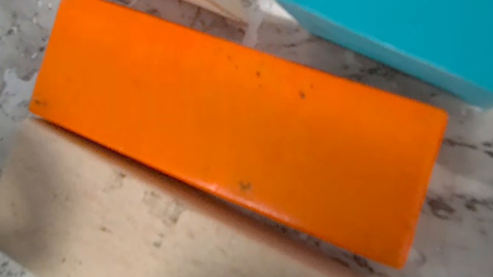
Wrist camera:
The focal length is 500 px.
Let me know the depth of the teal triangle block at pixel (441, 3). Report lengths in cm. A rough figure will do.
8
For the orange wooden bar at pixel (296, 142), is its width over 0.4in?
Yes
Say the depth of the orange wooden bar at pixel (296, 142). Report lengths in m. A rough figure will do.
0.09
